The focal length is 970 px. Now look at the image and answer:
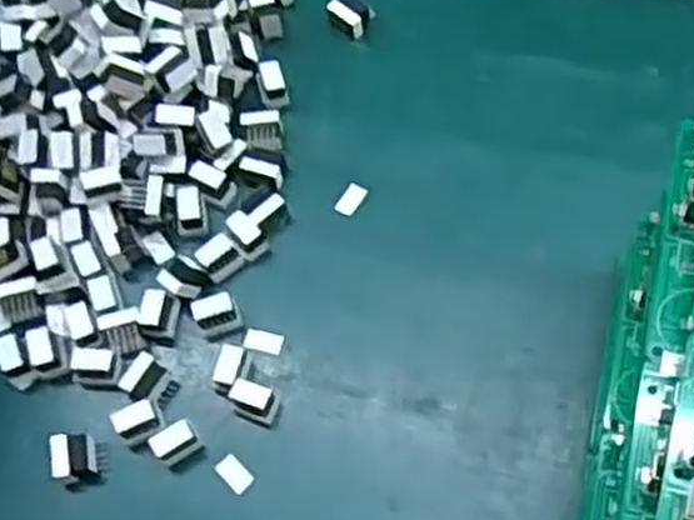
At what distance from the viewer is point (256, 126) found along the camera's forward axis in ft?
1.100

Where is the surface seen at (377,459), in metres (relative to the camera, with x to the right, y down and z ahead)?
(0.009, 0.060, 0.289)

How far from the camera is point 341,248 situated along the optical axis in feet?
1.052

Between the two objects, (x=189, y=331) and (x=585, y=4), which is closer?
(x=189, y=331)

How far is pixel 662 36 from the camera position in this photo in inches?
13.34

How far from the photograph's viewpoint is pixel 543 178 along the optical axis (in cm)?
32.0

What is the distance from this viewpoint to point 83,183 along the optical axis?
319 millimetres

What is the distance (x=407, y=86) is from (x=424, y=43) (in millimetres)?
19

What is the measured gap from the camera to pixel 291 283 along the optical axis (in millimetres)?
319

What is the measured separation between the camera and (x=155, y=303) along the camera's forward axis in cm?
30.9

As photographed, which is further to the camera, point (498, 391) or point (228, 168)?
point (228, 168)

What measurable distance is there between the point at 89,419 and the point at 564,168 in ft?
0.553

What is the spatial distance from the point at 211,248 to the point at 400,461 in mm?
90

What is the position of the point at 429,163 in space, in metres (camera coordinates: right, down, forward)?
(0.028, -0.032, 0.328)

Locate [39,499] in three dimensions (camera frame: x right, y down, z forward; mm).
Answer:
(-89, 70, 296)

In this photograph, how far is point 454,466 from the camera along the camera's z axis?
28.4 centimetres

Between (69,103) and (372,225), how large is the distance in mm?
102

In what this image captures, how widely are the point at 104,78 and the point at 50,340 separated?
85 millimetres

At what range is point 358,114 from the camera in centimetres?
33.9

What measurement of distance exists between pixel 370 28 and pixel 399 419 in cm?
14.3

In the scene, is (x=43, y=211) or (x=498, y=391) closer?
(x=498, y=391)
